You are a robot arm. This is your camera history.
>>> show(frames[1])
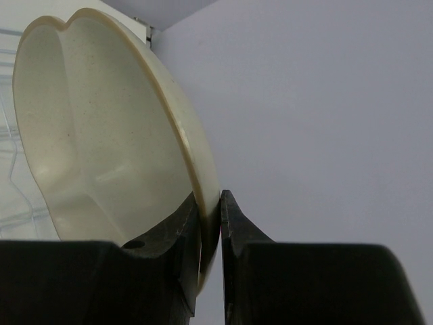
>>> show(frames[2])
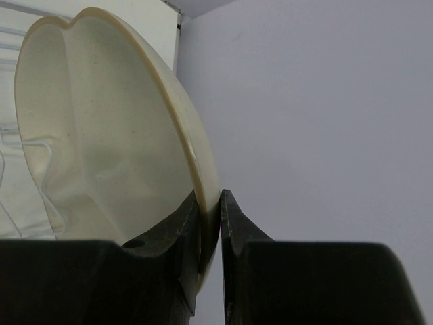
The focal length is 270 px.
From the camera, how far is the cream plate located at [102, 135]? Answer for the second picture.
About 7.1 inches from the camera.
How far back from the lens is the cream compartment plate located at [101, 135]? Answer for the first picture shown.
Looks like 7.5 inches.
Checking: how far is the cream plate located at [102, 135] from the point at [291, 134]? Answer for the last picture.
Looks like 9.7 inches.
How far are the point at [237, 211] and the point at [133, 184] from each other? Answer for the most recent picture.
Around 4.1 inches, point to point.
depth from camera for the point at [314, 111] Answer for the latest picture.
Estimated at 13.3 inches.
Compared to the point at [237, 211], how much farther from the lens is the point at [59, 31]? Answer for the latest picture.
The gap is 2.1 inches.
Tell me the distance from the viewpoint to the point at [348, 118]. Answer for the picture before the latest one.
I'd estimate 12.2 inches.
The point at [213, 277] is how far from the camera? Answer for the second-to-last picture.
16.1 inches or so.
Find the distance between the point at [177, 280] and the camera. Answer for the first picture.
2.7 inches, roughly.
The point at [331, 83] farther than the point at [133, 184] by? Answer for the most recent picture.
5.7 inches.
